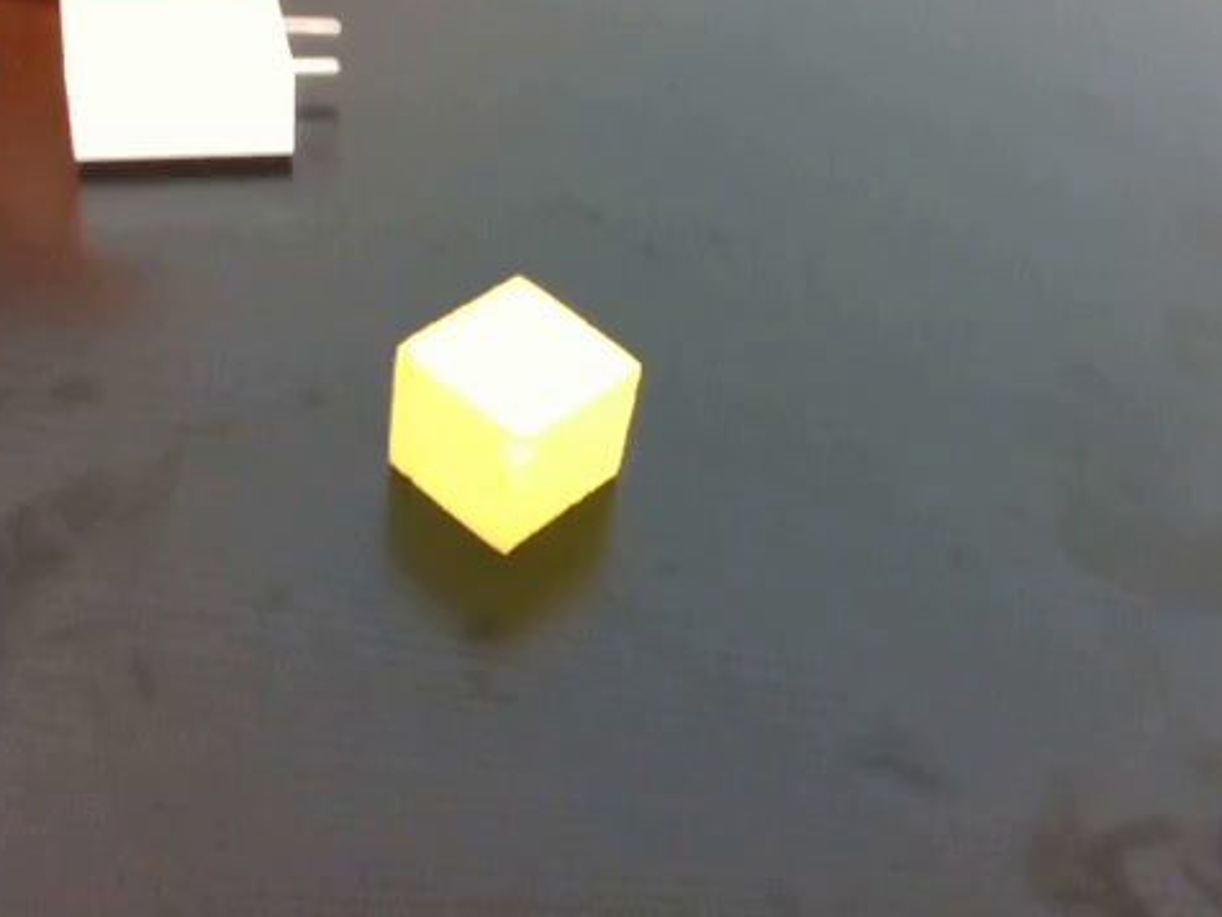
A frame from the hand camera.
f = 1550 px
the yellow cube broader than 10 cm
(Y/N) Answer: N
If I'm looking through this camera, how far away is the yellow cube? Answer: 31.6 cm
